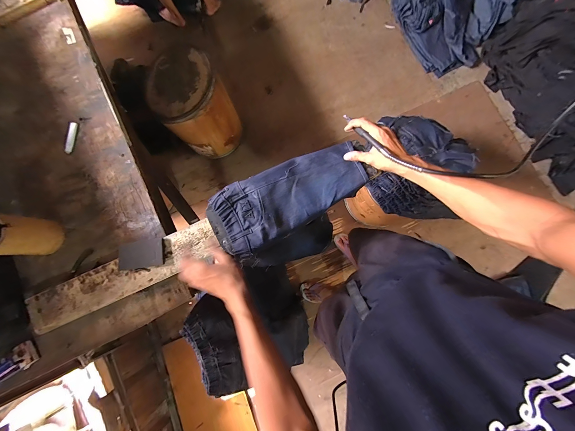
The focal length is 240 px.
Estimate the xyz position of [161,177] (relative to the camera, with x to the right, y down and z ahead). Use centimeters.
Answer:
(-43.6, -13.2, 83.4)

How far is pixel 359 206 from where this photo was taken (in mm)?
1335

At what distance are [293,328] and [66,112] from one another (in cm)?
113.0

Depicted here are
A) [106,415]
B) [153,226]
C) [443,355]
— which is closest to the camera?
[443,355]

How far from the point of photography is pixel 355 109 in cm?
172.2

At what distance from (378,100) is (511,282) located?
140.7 cm

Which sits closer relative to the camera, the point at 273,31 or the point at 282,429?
the point at 282,429

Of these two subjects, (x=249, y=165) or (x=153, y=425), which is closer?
(x=153, y=425)

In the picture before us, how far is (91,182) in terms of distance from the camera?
0.680m

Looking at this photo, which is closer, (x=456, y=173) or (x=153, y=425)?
(x=456, y=173)

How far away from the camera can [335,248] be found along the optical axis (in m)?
1.478

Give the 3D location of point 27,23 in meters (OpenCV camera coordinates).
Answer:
(-0.863, -0.638, 0.802)

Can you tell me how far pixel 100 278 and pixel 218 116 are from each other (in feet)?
3.088

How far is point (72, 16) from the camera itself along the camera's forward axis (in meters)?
0.773

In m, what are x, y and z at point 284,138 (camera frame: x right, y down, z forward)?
(-0.021, -0.535, 1.673)

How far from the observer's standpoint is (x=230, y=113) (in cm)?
138.9

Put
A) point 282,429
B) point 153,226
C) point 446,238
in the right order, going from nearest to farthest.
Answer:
point 282,429, point 153,226, point 446,238

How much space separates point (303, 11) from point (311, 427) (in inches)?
98.01

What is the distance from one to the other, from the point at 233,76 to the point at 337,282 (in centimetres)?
167.8

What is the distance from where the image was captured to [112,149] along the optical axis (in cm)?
68.9

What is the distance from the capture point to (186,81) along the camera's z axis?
1.178m

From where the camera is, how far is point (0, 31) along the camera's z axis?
2.611 ft

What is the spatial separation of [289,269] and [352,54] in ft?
5.606
